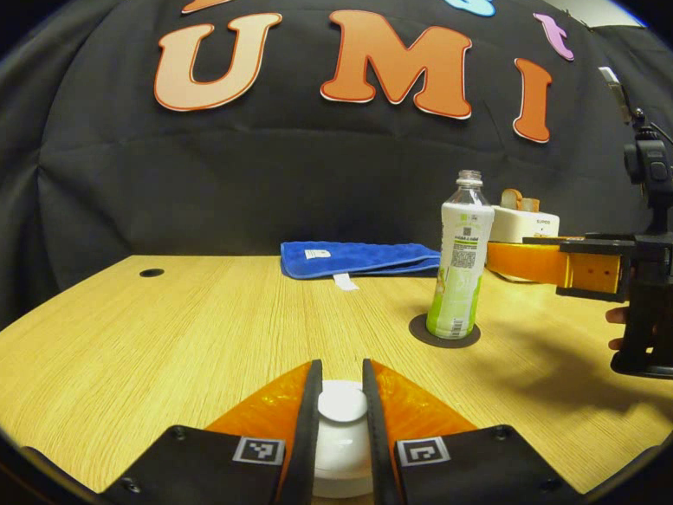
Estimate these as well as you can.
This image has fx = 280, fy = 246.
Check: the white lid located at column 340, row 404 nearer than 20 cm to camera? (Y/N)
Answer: Y.
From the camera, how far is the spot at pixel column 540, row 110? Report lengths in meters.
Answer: The depth is 0.487 m.
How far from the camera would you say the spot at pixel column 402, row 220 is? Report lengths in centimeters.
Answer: Looks like 64.9 cm.
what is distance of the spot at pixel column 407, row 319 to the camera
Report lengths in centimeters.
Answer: It's roughly 37.2 cm from the lens.
